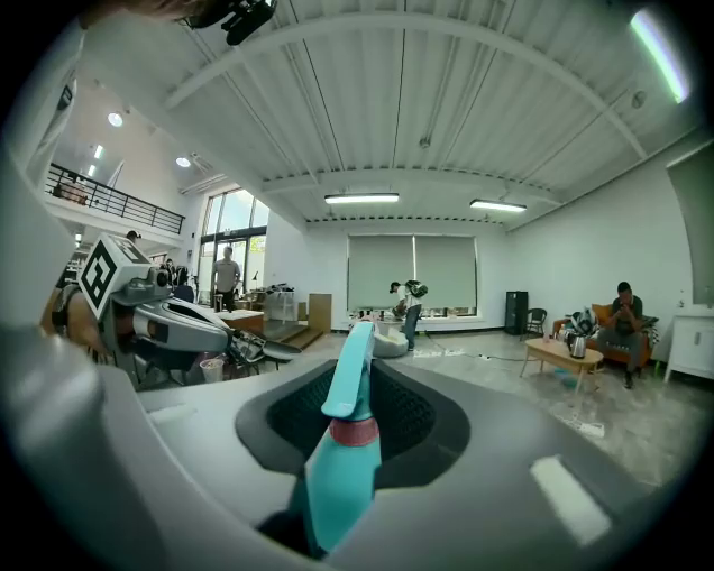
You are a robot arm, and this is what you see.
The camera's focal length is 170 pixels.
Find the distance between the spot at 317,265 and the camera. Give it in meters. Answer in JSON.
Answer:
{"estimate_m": 4.61}
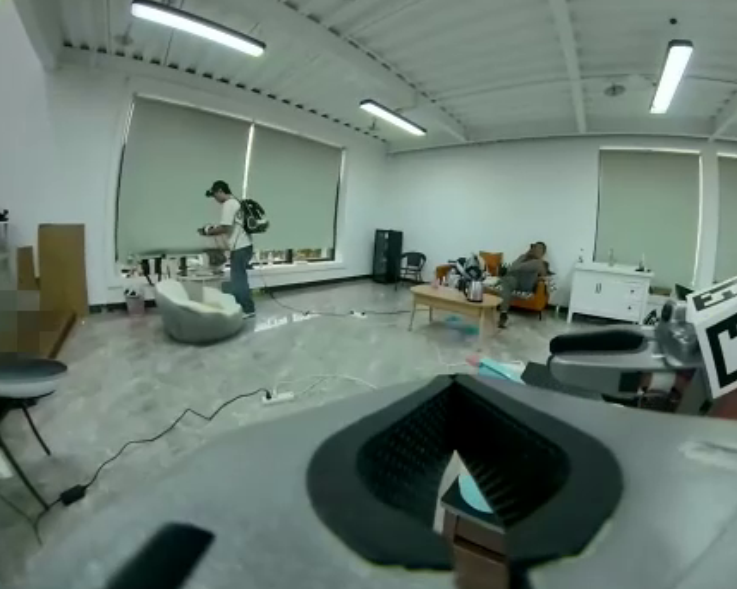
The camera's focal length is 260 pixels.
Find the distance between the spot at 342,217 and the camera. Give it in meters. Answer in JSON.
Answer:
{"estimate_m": 5.01}
